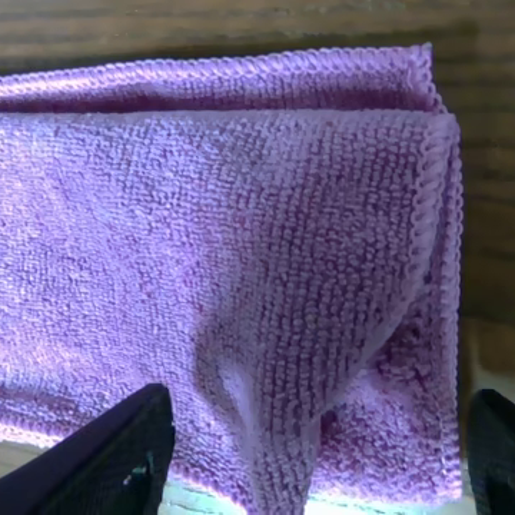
tool tip to the mauve cloth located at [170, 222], in tool frame
[cm] Leave out the unit. Count right and up and forward as positive. -3.1, +3.6, +2.2
